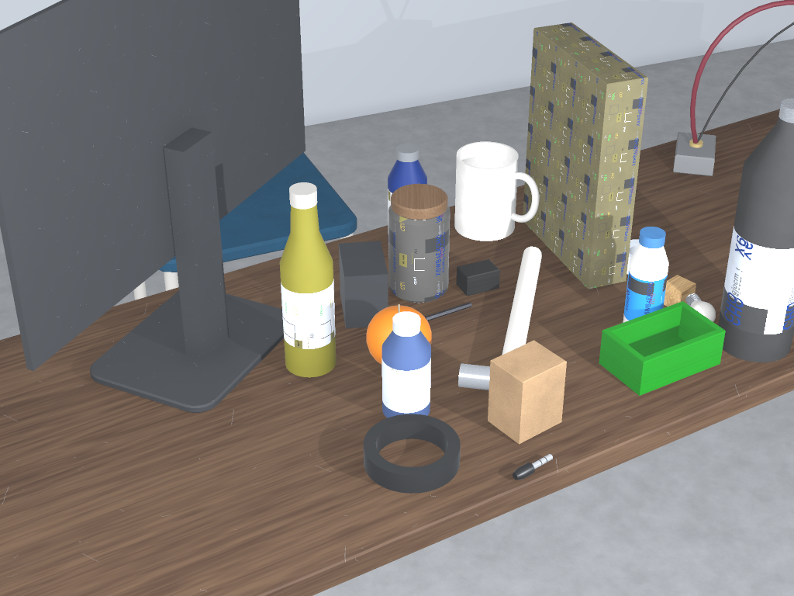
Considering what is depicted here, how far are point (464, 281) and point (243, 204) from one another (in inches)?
48.24

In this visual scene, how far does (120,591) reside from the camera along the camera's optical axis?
122.9 centimetres

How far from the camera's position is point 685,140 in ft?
6.487

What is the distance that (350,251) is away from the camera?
1.613 meters

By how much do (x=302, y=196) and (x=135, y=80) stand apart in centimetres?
21.5

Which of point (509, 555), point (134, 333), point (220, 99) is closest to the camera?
point (220, 99)

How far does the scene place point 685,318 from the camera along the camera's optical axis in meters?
1.561

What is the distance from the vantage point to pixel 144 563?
126.1 cm

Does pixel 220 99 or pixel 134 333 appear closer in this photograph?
pixel 220 99

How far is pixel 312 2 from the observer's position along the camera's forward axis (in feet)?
13.111

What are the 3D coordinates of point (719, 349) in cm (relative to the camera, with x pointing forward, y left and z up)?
(152.5, -37.7, -6.0)

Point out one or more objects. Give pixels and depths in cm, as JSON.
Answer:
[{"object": "bottle", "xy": [307, 289], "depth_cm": 145.2}, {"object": "tray", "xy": [657, 338], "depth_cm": 156.4}]

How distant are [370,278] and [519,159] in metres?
2.499

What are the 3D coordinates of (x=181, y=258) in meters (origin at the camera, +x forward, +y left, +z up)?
(1.462, 0.241, 0.044)

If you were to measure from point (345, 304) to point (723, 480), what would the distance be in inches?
56.10

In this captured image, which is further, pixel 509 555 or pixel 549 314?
pixel 509 555

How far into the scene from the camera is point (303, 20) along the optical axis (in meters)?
4.015

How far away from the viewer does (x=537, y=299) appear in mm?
1657
